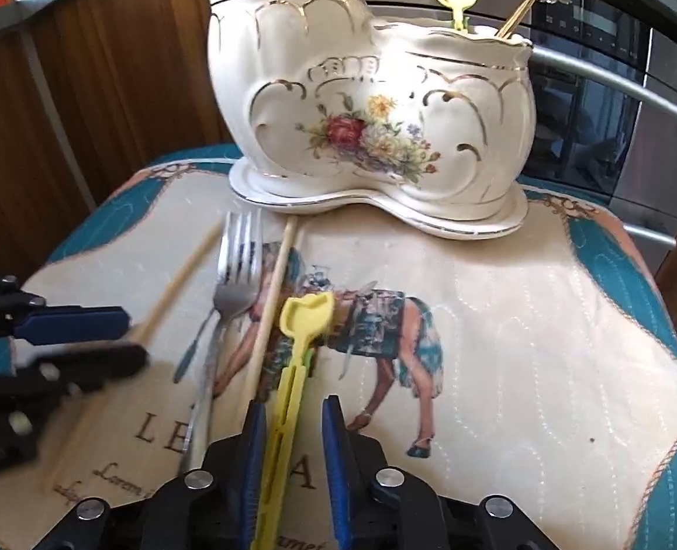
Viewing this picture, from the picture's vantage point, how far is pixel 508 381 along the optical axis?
0.439 feet

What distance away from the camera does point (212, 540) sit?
0.180 feet

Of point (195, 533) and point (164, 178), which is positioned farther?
point (164, 178)

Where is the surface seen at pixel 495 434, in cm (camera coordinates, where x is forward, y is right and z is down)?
(11.7, 6.1, 5.7)

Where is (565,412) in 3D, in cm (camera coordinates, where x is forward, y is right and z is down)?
(12.1, 9.6, 5.2)

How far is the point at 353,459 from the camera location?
0.083 metres

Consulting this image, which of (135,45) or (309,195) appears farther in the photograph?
(135,45)

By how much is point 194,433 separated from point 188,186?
0.195m

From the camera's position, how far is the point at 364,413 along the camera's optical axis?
127 millimetres

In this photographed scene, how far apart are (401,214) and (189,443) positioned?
0.146 meters

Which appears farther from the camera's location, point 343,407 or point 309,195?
point 309,195

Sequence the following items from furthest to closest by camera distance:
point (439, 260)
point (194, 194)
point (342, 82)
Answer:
point (194, 194) > point (439, 260) > point (342, 82)

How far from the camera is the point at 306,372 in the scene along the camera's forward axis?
138 millimetres

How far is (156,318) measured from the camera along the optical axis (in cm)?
16.4

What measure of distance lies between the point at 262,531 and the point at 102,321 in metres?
0.114

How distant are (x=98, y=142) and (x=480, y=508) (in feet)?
2.018

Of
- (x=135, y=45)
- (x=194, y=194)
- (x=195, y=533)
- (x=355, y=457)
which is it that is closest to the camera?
(x=195, y=533)

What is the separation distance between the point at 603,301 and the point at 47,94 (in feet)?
2.277

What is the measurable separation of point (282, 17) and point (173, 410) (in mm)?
175

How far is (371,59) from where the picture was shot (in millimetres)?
144

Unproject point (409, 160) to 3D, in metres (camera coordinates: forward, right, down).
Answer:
(0.162, 0.034, -0.054)

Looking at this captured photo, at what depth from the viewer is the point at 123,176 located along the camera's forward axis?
19.39 inches

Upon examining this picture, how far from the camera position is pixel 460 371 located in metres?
0.138
